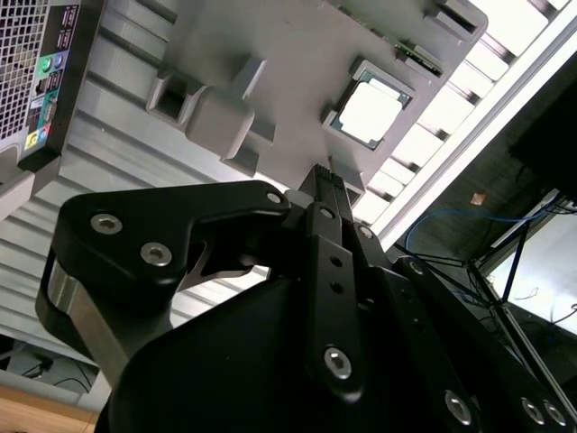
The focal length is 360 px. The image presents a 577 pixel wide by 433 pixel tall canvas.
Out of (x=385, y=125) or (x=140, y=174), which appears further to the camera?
(x=140, y=174)

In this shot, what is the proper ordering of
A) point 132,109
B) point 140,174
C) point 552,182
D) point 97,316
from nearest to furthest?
point 97,316, point 132,109, point 140,174, point 552,182

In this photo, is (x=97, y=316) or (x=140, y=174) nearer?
(x=97, y=316)

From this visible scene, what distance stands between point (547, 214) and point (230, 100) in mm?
1402

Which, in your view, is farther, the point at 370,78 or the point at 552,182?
the point at 552,182

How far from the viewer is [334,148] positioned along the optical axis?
1.100 ft

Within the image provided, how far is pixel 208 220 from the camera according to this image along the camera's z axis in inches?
3.78

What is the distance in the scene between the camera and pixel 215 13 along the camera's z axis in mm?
278

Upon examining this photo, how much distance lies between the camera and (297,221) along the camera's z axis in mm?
122

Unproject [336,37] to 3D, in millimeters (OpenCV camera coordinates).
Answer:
(39, -142, 285)

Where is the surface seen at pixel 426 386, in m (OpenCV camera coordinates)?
(0.027, 0.033, 0.068)

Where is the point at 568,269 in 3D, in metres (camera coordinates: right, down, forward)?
(1.059, 0.206, 1.330)

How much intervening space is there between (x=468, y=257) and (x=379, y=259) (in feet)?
5.129

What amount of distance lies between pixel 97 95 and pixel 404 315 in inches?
13.16

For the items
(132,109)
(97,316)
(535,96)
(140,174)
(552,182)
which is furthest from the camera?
(535,96)

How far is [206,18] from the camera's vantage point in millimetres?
280

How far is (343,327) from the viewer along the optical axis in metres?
0.075

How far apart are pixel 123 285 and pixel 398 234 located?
1.176 feet

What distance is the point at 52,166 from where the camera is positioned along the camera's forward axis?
0.327 metres

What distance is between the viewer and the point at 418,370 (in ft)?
0.232

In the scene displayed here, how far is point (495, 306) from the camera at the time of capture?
114.9 centimetres

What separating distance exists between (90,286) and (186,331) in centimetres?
2.5

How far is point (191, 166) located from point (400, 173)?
0.209 m
